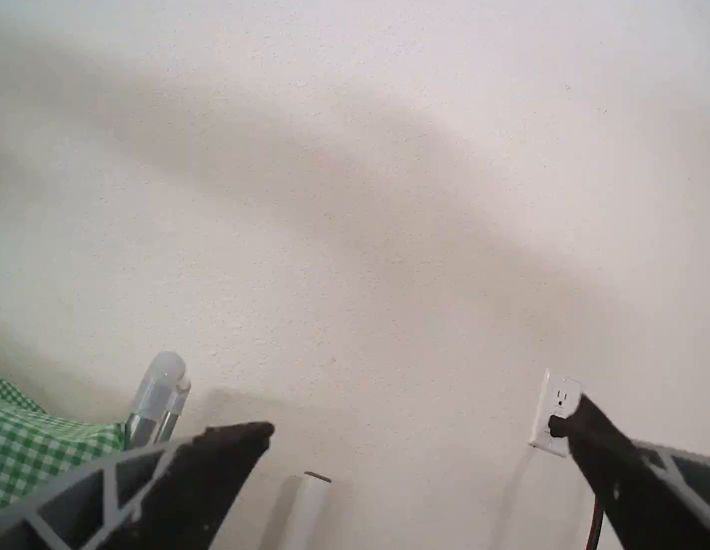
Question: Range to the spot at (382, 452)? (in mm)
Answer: About 559 millimeters.

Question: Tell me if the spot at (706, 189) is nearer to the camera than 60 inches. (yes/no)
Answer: Yes.

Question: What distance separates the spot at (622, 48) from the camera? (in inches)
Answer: About 36.8 inches.

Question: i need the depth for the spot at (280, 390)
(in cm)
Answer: About 54.7 centimeters.

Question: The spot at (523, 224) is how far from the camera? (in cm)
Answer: About 71.8 centimeters.

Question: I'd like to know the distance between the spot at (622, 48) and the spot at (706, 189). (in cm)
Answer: About 34.5 centimeters.

